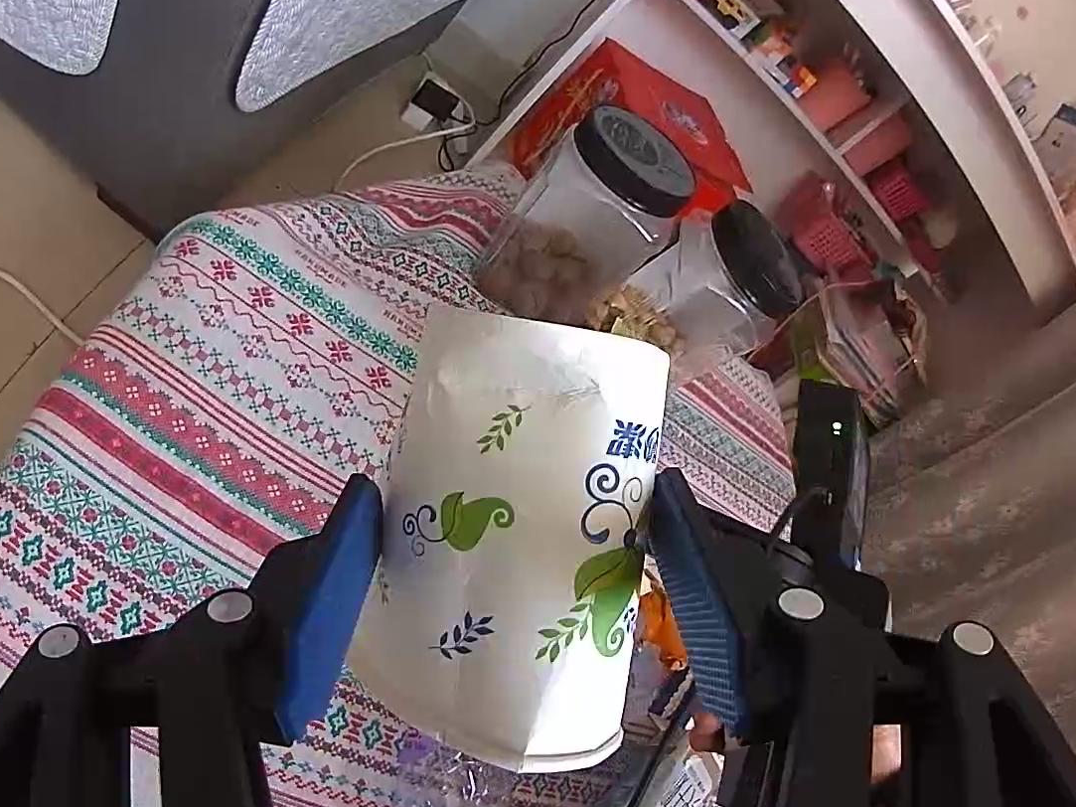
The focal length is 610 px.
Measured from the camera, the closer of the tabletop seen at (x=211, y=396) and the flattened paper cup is the flattened paper cup.
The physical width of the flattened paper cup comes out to 4.8 cm.
